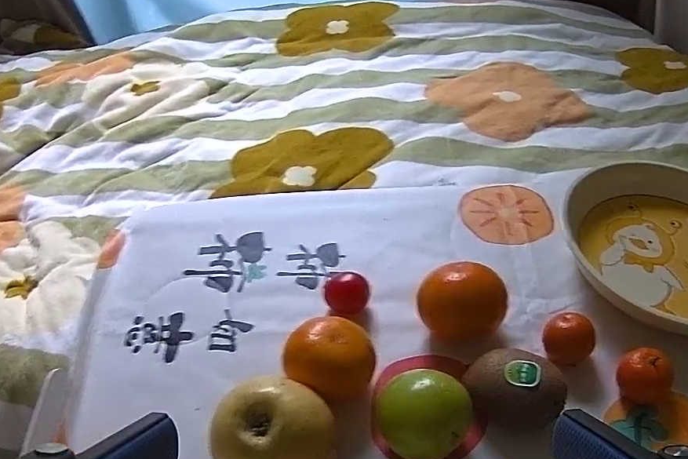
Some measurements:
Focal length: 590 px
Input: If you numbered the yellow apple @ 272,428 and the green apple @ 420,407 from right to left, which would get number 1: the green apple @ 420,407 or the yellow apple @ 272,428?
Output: The green apple.
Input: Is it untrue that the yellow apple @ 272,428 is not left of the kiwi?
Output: Yes.
